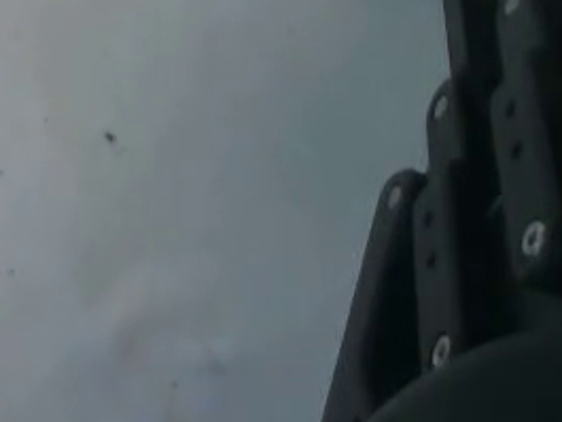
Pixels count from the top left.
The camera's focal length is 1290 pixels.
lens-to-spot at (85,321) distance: 0.380 m
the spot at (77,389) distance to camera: 0.397 m
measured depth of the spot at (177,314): 0.377 m
